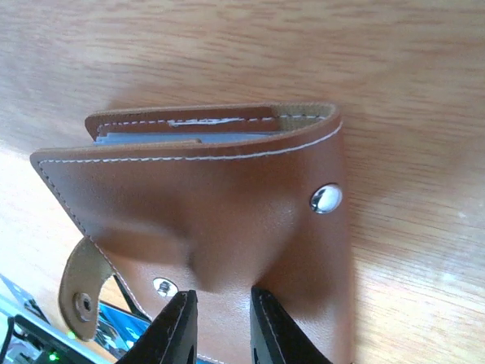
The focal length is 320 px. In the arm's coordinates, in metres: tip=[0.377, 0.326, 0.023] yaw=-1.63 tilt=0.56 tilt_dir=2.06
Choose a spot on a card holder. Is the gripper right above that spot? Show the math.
Card holder: at (218, 219)
Spot straight below the gripper: (227, 302)
Gap right in the picture ≈ -0.003 m
Gap up in the picture ≈ 0.035 m
Picture right, in the arm's axes = (cos(yaw), sin(yaw)) = (cos(-1.63), sin(-1.63)) = (-0.059, -0.998)
Picture up, in the arm's axes = (-sin(yaw), cos(yaw)) = (0.998, -0.059)
Move = gap right × picture right + gap up × picture up = -0.003 × (-0.059, -0.998) + 0.035 × (0.998, -0.059) = (0.035, 0.001) m
New position = tip + move = (0.377, 0.326) + (0.035, 0.001) = (0.412, 0.327) m
Distance to move = √(0.035² + 0.001²) = 0.035 m
Lined up (within 0.02 m)? 0.035 ≥ 0.02, so no
